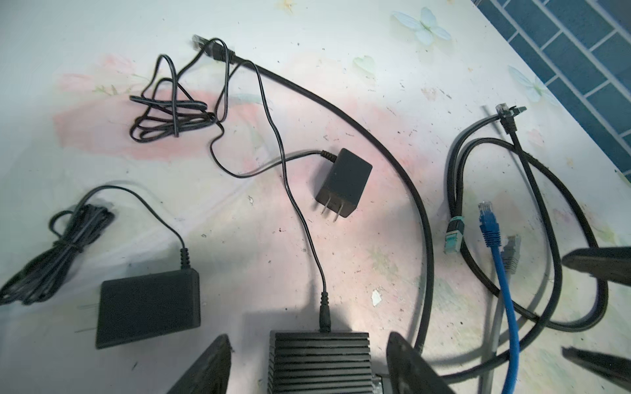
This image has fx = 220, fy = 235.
<question>From the camera's view, which of left or right makes the statement 'the larger adapter at 149,306 lies to the ___ of the small pronged power adapter at 342,182' untrue?
(A) left
(B) right</question>
<answer>B</answer>
<question>Imagine showing someone this image flipped left-to-right; which object would they see farther right, the larger adapter at 149,306 or the small pronged power adapter at 342,182?
(A) the larger adapter
(B) the small pronged power adapter</question>
<answer>A</answer>
